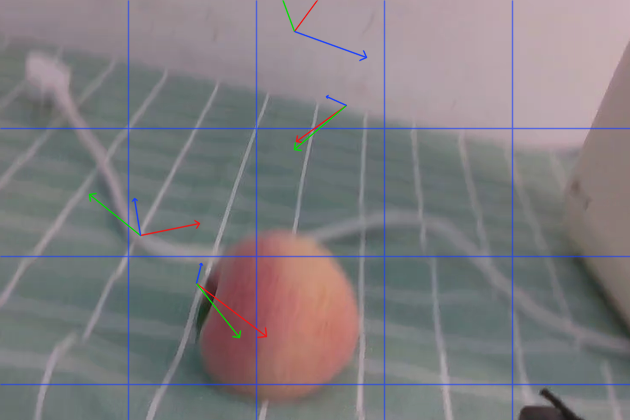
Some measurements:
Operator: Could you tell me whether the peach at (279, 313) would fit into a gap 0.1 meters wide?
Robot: yes
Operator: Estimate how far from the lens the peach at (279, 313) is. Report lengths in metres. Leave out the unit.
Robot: 0.341
